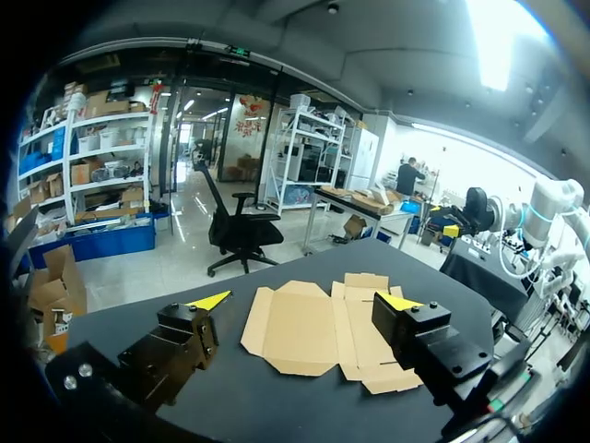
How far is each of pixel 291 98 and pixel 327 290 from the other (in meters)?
3.111

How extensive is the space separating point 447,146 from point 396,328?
200.93 inches

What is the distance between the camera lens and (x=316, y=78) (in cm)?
270.9

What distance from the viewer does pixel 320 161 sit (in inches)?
127.78

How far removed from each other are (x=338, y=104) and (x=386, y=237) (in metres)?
3.488

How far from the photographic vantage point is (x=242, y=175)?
13.681 feet

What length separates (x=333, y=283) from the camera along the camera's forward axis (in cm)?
50.3

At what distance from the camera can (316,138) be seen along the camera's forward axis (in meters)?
3.090

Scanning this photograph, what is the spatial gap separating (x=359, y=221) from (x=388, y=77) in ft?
11.474

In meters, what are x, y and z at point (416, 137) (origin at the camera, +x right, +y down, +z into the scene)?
(2.846, -2.285, 3.880)

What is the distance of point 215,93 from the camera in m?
3.031

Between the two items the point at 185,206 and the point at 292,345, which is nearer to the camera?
the point at 292,345

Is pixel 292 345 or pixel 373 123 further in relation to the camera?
pixel 373 123

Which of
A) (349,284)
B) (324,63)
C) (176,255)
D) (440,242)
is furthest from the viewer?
(440,242)

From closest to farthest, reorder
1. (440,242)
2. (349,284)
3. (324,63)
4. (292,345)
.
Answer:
(292,345), (349,284), (324,63), (440,242)

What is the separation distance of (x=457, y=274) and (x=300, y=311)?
1.126 m

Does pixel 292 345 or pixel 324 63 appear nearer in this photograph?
pixel 292 345

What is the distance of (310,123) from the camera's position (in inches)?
114.16

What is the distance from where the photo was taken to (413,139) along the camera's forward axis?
395.4cm

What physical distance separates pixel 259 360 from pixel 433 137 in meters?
5.220

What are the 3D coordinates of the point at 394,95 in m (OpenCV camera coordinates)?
(2.211, -3.215, 3.510)

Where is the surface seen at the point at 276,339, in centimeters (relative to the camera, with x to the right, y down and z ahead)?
(-5.1, 21.1, 32.3)

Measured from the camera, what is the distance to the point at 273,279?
49.7 centimetres
